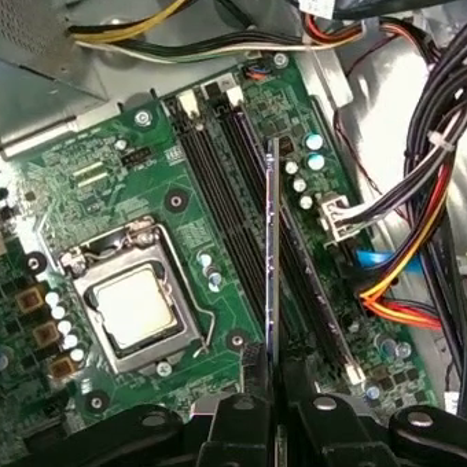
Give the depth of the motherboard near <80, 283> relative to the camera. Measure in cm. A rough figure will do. approximately 26 cm
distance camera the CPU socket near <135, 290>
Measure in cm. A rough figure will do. approximately 26 cm
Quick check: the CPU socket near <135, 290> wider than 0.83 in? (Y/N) Y
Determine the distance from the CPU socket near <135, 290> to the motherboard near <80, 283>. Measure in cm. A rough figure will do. approximately 3 cm
